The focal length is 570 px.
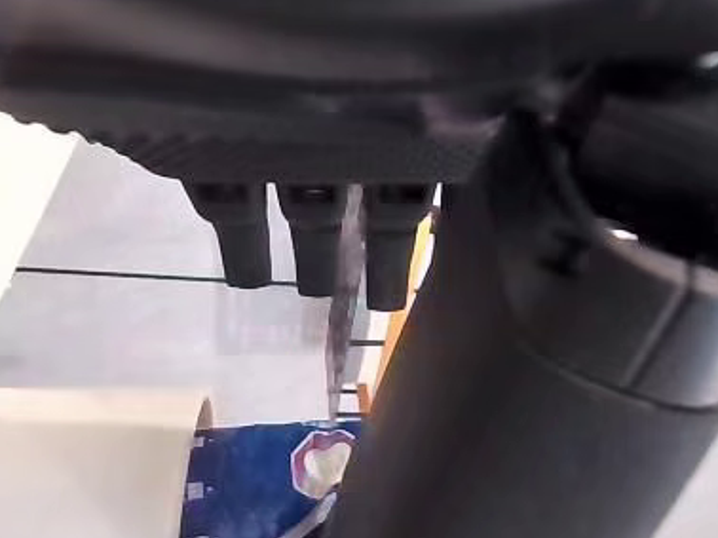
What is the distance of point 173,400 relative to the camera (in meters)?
0.105

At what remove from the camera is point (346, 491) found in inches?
2.91

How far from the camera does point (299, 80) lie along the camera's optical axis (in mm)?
56

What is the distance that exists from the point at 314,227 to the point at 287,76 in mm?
98

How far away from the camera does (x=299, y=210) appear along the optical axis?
149 mm

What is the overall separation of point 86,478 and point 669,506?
0.262 ft

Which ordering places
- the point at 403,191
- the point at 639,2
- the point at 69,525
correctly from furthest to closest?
the point at 403,191 → the point at 69,525 → the point at 639,2

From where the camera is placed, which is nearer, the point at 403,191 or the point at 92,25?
the point at 92,25

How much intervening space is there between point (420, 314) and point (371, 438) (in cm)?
1.8

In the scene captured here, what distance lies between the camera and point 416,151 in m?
0.082

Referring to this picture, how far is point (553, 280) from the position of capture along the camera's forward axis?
0.050 metres

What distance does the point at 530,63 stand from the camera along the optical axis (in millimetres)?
52

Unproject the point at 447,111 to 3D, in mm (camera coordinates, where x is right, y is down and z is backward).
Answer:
(9, -15, -59)

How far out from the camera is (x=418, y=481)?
6.1 cm

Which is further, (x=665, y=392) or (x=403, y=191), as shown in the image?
(x=403, y=191)

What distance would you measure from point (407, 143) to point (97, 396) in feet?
0.235

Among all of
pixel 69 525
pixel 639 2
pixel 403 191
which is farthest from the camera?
pixel 403 191

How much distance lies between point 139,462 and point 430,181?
6.5 centimetres

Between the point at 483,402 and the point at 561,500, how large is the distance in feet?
0.045

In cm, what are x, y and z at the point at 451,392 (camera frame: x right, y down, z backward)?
(0.9, 1.3, -5.7)

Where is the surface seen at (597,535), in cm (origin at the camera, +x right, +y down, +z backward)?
(2.5, 2.8, -5.7)

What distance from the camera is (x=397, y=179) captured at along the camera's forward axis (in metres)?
0.094

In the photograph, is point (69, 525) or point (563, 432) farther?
point (69, 525)
